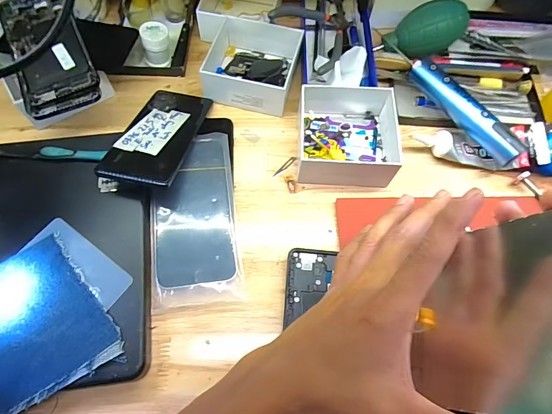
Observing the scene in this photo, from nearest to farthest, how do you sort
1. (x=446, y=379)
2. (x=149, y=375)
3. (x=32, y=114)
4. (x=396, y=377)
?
1. (x=396, y=377)
2. (x=446, y=379)
3. (x=149, y=375)
4. (x=32, y=114)

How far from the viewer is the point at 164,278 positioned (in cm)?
31.7

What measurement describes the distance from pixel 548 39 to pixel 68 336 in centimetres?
66.7

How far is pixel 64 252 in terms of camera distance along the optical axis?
0.307 meters

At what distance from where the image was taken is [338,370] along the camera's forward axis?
0.196m

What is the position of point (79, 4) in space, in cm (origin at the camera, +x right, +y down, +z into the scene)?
(-24.9, -25.5, 42.6)

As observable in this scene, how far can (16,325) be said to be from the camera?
277 millimetres

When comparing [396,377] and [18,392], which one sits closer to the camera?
[396,377]

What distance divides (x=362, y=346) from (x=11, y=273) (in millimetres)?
306

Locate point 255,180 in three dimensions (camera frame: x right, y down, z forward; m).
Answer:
(-0.024, -0.029, 0.383)

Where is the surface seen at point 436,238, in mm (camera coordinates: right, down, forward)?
(92, 18, 200)

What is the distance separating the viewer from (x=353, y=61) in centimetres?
41.8

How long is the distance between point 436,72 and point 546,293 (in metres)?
0.284

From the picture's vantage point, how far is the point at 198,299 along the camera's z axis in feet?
1.052

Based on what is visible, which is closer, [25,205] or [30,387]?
[30,387]

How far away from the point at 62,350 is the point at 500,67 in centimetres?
57.0

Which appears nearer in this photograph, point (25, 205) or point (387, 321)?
point (387, 321)

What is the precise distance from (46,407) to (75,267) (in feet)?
0.379

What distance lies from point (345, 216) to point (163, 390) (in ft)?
0.797

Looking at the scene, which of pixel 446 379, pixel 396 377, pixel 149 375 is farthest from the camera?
pixel 149 375

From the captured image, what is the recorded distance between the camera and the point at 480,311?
0.263 m

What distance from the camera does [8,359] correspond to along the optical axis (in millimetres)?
264

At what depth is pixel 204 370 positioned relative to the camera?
29.6 cm
